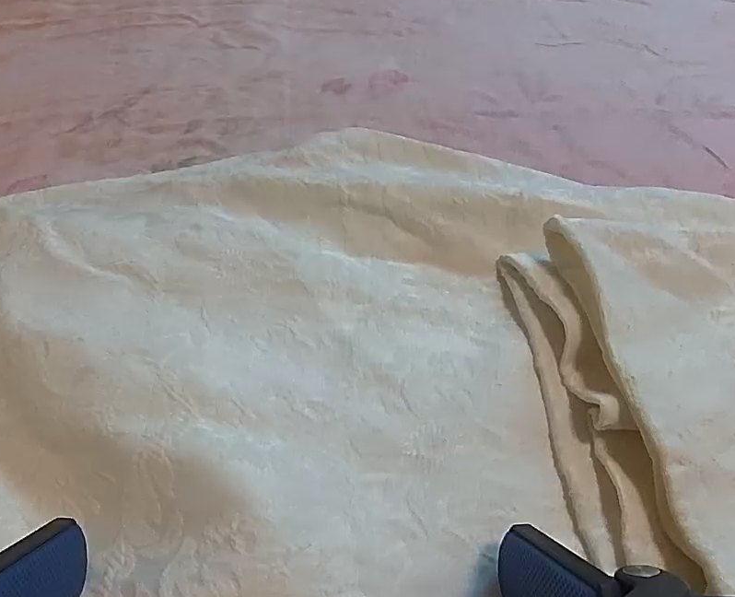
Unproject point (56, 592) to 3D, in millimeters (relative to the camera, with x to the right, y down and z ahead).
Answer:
(-60, 56, 114)

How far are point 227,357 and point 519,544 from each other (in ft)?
0.31

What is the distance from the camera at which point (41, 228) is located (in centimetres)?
20.4

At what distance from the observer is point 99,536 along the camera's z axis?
0.14m

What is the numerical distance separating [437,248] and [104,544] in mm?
143

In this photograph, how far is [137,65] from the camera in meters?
0.37

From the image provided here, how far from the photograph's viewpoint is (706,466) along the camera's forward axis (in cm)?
16.0

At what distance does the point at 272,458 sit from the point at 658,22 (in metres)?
0.48

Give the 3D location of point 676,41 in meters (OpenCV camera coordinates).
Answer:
(0.231, -0.194, 0.450)

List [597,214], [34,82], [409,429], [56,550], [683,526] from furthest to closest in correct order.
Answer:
[34,82], [597,214], [409,429], [683,526], [56,550]

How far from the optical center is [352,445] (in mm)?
170

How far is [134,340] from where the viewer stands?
0.18 m

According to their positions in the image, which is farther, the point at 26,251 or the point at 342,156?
the point at 342,156

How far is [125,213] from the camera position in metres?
0.22

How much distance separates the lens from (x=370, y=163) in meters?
0.26

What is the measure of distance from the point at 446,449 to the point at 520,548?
0.05 meters

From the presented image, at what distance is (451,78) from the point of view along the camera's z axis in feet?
1.20

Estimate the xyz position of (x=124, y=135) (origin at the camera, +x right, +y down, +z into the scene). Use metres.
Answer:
(-0.113, -0.079, 0.304)

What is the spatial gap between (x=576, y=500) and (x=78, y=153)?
25.6 cm

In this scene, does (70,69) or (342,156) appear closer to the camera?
(342,156)

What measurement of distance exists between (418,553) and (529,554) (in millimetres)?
35

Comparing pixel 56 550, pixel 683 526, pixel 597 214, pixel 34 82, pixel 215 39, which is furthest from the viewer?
pixel 215 39

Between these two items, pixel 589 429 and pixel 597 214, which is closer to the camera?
pixel 589 429
